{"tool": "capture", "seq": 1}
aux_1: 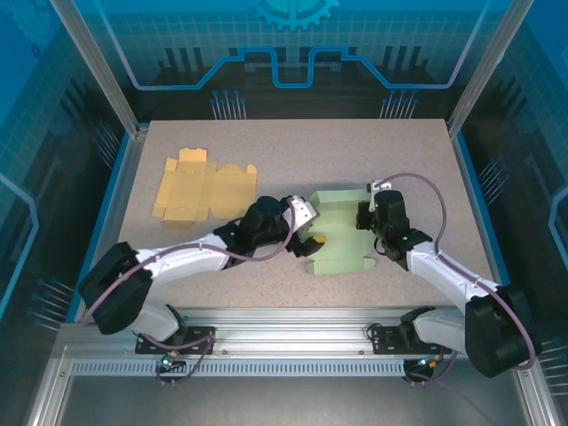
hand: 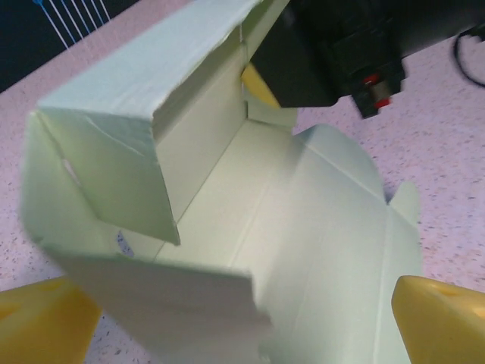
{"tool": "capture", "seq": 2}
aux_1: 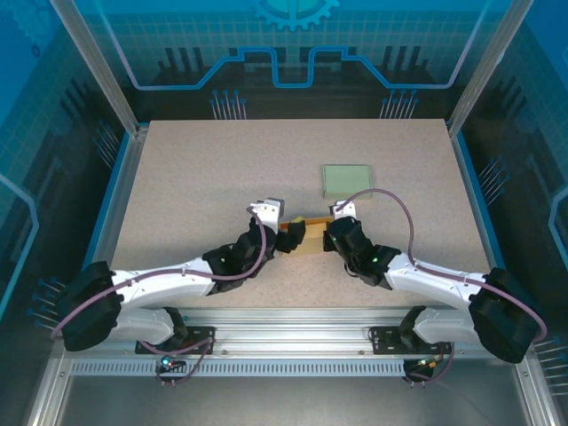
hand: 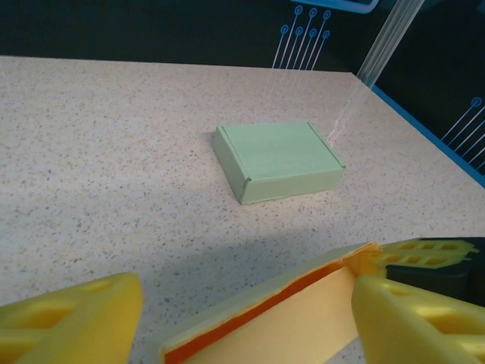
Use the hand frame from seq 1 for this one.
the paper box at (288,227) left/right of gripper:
right
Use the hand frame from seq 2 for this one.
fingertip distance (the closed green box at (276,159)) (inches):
11
